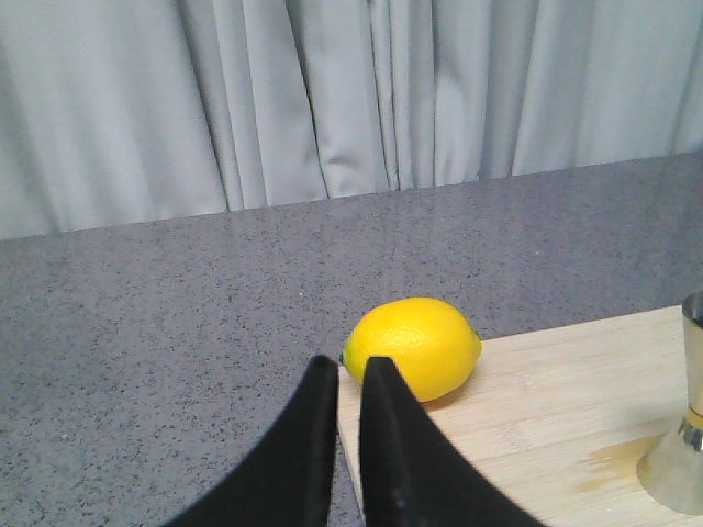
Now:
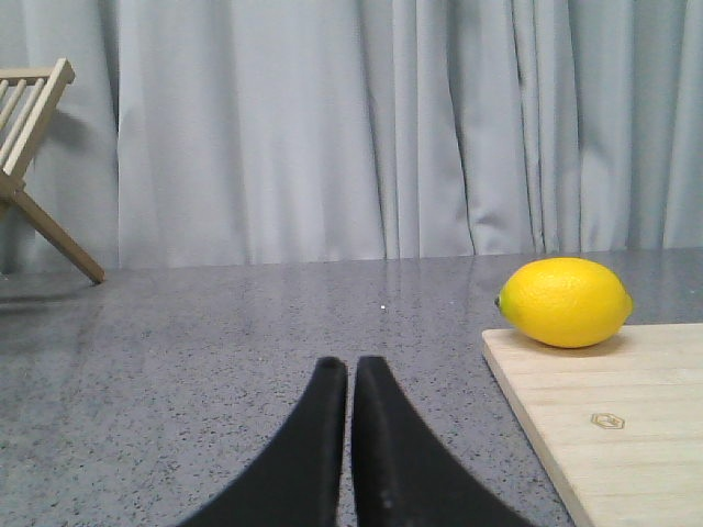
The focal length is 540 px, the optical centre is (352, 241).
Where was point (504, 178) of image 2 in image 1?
[355, 115]
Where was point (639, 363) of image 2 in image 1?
[486, 416]
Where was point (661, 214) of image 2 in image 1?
[513, 141]
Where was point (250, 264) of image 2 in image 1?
[58, 232]
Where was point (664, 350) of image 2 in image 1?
[510, 387]
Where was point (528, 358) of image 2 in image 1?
hidden
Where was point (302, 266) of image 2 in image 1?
[125, 231]
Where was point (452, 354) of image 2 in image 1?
hidden
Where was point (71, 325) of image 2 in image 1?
out of view
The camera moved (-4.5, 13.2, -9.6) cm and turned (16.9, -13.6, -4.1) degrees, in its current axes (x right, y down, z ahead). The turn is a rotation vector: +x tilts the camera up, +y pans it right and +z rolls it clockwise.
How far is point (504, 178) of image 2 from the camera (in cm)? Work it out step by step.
Match in image 1: (355, 115)
Lens distortion: small
Without the rotation = (355, 115) rotated by (-16.9, 13.6, 4.1) degrees = (488, 281)
Shift in y = 281 - 178 = 103 px
Pixels from centre = 281 - 241 = 40 px
Depth = (focal length × move down - pixels from centre × move ahead) / shift = (540 × 13.2 - 40 × (-9.6)) / 103 = (7128 - (-384)) / 103 = 7512 / 103 = 72.9 cm
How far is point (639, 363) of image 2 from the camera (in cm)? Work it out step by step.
Match in image 1: (486, 416)
Lens distortion: small
Without the rotation = (486, 416) rotated by (-16.9, 13.6, 4.1) degrees = (649, 667)
Shift in y = 667 - 363 = 304 px
Pixels from centre = 667 - 241 = 426 px
Depth = (focal length × move down - pixels from centre × move ahead) / shift = (540 × 13.2 - 426 × (-9.6)) / 304 = (7128 - (-4089.6)) / 304 = 11217.6 / 304 = 36.9 cm
